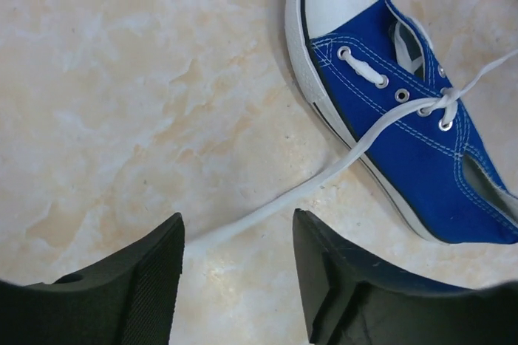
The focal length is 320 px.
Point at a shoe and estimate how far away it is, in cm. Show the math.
Location: (375, 84)
Endpoints: (416, 20), (416, 233)
Size in the image = 233 - 20 = 213 px
True size ≈ 16.5 cm
Distance from the camera = focal length * true size / size in the image = 320 * 16.5 / 213 = 24.8 cm
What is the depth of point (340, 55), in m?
0.231
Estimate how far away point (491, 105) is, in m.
0.297
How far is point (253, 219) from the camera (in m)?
0.254
